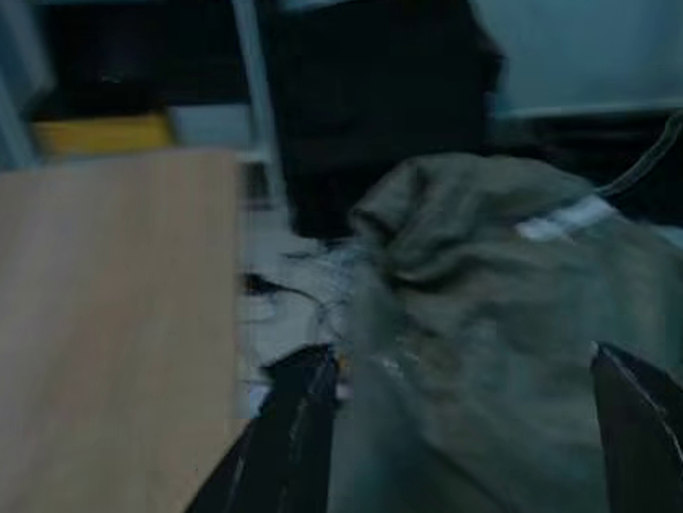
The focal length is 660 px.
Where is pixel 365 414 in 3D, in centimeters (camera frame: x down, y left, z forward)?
(18.4, -2.9, 76.2)

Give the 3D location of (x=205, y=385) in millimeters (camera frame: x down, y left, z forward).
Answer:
(58, 60, 298)

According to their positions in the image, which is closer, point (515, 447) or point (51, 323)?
point (51, 323)

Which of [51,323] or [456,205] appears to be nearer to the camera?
[51,323]

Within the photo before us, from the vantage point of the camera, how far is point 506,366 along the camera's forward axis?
671 millimetres

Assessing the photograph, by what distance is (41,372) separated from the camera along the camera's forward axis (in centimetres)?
31.7

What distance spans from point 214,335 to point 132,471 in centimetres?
7.7

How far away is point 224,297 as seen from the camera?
0.343 metres

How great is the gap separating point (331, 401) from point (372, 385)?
2.083ft

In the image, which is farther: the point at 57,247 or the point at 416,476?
the point at 416,476

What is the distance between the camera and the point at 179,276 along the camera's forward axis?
36.3 cm

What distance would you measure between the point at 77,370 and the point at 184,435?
71mm

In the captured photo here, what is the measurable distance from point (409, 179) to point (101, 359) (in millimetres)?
510

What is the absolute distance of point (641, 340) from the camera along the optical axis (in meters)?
0.647

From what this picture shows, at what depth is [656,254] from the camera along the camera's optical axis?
690 millimetres

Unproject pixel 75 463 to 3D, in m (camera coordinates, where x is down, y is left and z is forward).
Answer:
(0.083, 0.106, 0.273)

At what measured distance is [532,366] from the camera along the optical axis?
66.7 cm

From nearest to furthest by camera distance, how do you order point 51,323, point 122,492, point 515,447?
point 122,492, point 51,323, point 515,447

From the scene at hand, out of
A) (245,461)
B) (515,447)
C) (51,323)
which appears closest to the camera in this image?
(245,461)

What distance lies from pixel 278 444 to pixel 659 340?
0.657 meters

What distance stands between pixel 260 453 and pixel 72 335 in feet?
0.931

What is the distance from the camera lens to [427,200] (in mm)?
762

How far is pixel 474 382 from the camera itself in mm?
662
